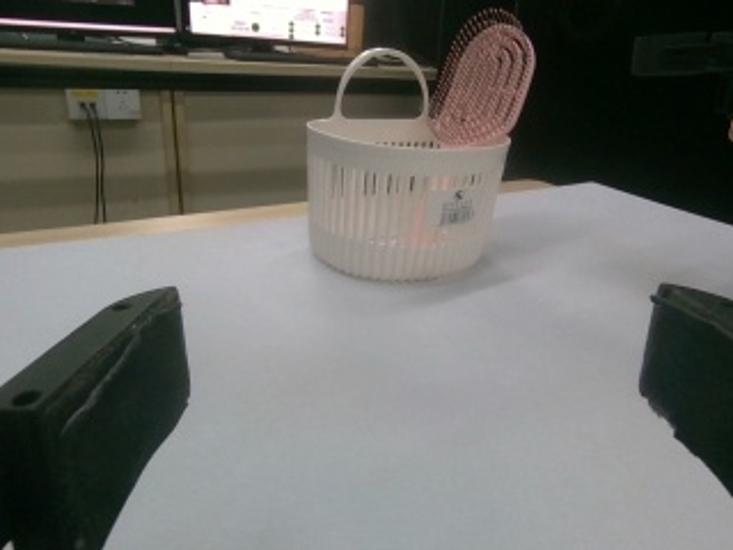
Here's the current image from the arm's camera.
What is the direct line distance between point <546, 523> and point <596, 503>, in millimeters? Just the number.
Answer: 27
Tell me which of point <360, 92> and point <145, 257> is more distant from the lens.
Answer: point <360, 92>
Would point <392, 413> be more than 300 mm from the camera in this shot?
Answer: No
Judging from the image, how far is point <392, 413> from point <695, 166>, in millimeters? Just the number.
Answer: 965
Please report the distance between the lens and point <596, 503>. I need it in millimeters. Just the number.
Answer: 202
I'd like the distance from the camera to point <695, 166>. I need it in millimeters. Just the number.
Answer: 936
